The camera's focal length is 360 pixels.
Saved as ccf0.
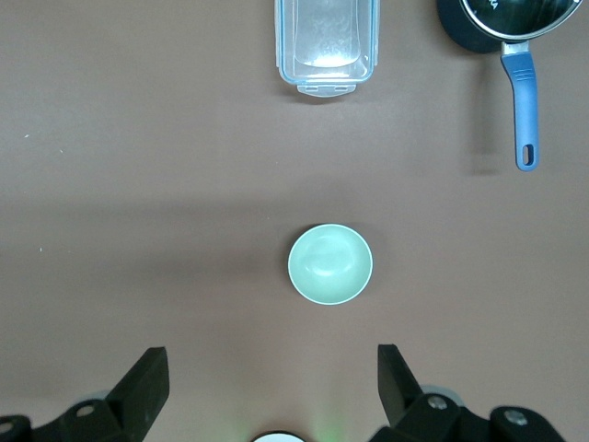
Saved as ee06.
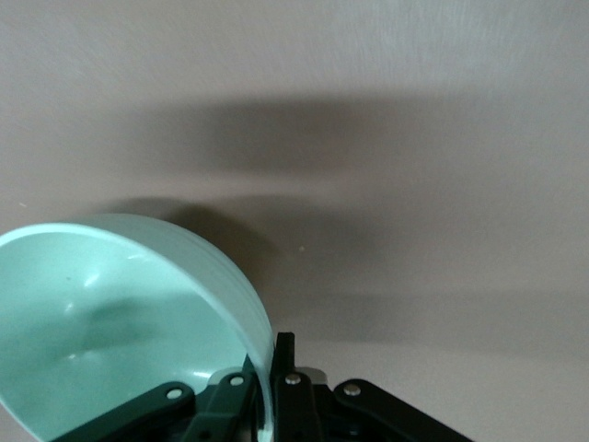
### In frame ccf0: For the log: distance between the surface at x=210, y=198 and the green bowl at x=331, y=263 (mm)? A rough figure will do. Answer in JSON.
{"answer_mm": 234}

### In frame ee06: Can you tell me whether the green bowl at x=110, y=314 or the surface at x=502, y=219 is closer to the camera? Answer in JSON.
{"answer": "surface at x=502, y=219"}

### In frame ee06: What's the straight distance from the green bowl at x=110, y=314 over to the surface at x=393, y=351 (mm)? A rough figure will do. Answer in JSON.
{"answer_mm": 148}

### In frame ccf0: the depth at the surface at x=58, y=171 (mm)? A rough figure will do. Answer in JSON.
{"answer_mm": 594}

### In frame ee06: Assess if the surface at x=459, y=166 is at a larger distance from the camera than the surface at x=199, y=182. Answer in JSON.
{"answer": false}

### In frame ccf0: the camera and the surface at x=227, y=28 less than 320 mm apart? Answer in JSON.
{"answer": false}

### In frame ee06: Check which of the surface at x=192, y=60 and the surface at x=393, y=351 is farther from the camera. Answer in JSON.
{"answer": "surface at x=393, y=351"}

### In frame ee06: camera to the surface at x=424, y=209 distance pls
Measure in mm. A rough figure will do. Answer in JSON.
{"answer_mm": 156}

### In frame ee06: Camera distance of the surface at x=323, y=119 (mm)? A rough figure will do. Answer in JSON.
{"answer_mm": 150}

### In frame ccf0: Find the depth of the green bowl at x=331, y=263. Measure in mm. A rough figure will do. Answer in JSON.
{"answer_mm": 618}

